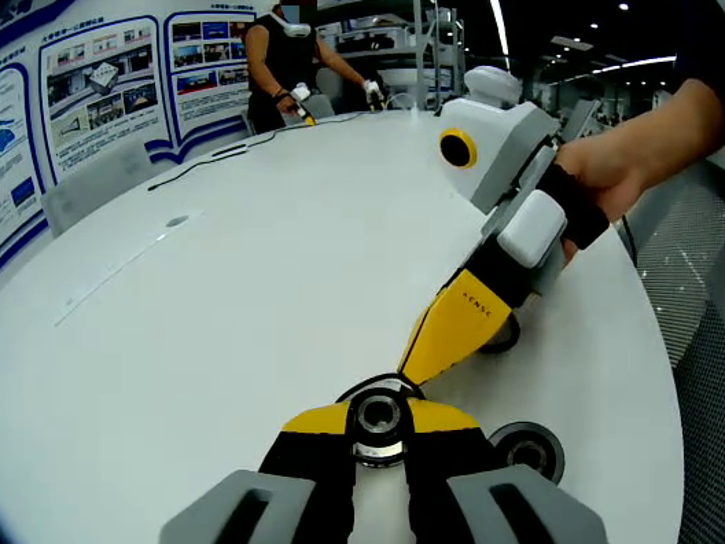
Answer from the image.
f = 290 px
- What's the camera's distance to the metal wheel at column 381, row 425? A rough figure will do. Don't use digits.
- Twelve centimetres
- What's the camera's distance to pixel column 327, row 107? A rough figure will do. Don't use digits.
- One hundred forty-eight centimetres
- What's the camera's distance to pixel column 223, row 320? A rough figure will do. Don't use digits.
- Twenty centimetres
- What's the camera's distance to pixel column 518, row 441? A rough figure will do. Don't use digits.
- Ten centimetres
